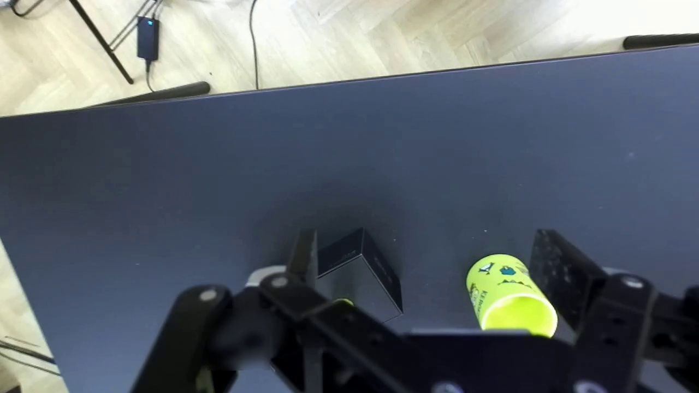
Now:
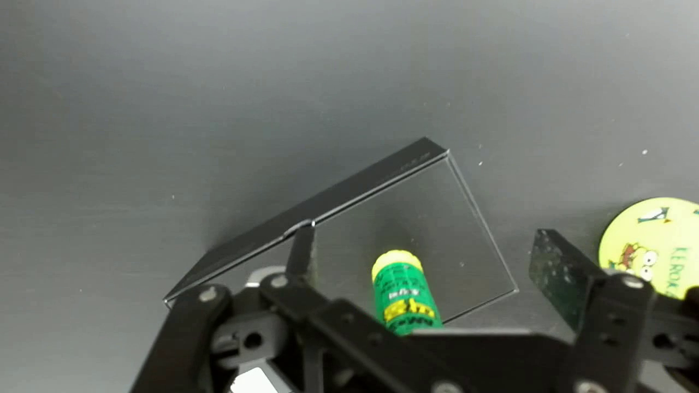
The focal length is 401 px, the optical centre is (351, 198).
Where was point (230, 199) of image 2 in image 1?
[261, 259]
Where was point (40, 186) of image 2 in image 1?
[159, 255]
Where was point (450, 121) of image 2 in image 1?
[377, 216]
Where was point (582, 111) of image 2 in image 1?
[450, 208]
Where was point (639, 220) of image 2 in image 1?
[482, 267]
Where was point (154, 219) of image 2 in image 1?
[220, 270]
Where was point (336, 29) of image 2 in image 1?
[311, 173]
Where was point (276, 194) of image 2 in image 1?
[286, 255]
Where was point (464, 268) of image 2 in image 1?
[378, 302]
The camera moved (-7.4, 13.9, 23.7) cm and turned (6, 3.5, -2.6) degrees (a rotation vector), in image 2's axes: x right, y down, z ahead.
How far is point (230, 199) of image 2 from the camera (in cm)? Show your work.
In image 1: (261, 259)
Lens distortion: small
Corrected for the turn = (261, 259) rotated by (-6, -3.5, 2.6) degrees = (229, 299)
Disparity in y = 299 − 199 = 100 px
Pixels from centre = 299 − 198 = 101 px
Depth = (focal length × move down − pixels from centre × move ahead) ÷ disparity = (401 × 13.9 − 101 × 23.7) ÷ 100 = (5573.9 − 2393.7) ÷ 100 = 3180.2 ÷ 100 = 31.8 cm
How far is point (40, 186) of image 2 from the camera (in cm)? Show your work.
In image 1: (159, 255)
Lens distortion: small
Corrected for the turn = (159, 255) rotated by (-6, -3.5, 2.6) degrees = (120, 291)
Disparity in y = 291 − 186 = 105 px
Pixels from centre = 291 − 198 = 93 px
Depth = (focal length × move down − pixels from centre × move ahead) ÷ disparity = (401 × 13.9 − 93 × 23.7) ÷ 105 = (5573.9 − 2204.1) ÷ 105 = 3369.8 ÷ 105 = 32.1 cm
